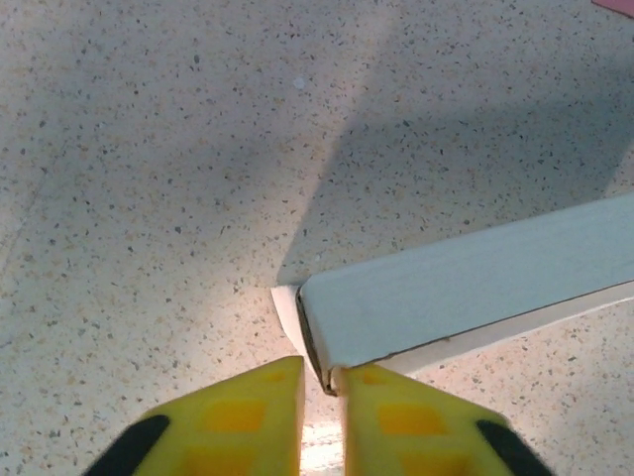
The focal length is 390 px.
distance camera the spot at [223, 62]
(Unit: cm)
23.6 centimeters
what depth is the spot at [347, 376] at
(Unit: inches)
3.2 inches
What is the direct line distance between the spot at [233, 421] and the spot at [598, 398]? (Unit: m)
0.269 meters
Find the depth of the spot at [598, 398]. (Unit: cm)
24.4 centimeters
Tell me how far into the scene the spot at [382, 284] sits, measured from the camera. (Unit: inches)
4.0 inches
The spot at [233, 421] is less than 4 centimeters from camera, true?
no
